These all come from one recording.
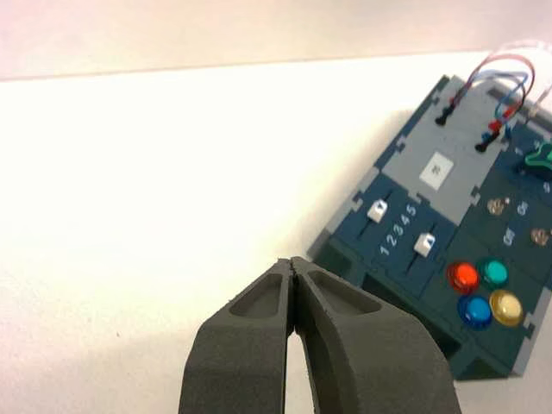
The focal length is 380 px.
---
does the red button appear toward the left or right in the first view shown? right
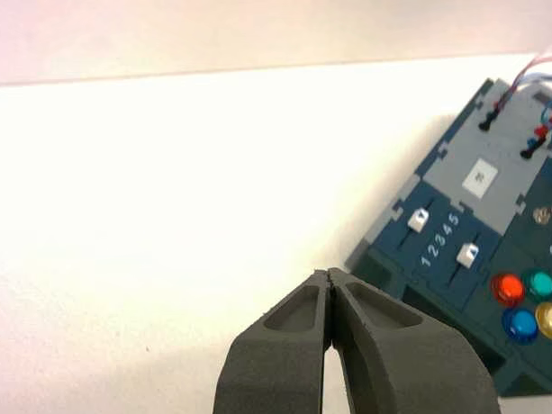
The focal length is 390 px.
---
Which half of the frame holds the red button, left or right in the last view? right
